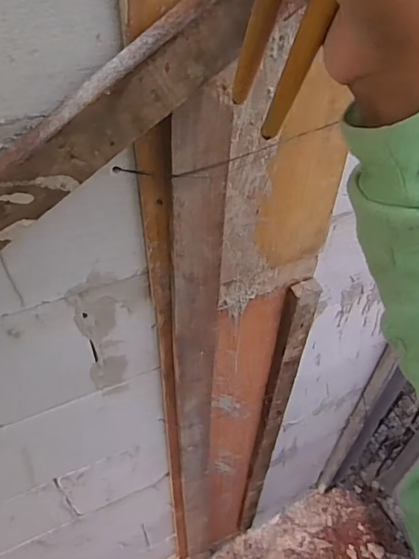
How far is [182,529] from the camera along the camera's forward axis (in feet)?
3.83

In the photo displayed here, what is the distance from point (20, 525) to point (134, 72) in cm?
81.6

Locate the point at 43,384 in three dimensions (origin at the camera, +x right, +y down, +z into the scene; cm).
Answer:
(-21.2, 13.4, 58.4)

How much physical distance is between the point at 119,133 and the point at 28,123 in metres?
0.07

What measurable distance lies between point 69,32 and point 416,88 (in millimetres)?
258

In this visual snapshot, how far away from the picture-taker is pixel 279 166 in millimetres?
484

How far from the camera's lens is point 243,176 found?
476mm

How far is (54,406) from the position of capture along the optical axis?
0.62 meters

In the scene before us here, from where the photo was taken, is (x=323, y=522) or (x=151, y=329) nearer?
(x=151, y=329)

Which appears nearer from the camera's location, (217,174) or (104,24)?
(104,24)

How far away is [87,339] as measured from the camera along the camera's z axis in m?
0.56

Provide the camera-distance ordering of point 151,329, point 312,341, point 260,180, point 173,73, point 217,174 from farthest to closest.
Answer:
point 312,341, point 151,329, point 260,180, point 217,174, point 173,73

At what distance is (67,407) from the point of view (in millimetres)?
637

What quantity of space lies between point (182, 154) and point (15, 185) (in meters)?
0.14

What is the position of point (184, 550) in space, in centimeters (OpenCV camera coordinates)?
(-7.1, 77.4, 129.0)

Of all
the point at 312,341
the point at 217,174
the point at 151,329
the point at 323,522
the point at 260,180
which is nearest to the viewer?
the point at 217,174

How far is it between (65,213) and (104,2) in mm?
175

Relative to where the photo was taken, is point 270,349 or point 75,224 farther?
point 270,349

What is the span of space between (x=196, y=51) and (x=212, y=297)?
29.5 centimetres

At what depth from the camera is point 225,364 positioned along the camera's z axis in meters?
0.72

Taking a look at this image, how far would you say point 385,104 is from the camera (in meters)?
0.19

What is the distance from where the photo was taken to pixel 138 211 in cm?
45.9

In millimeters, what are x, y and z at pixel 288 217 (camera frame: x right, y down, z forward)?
(95, -74, 545)
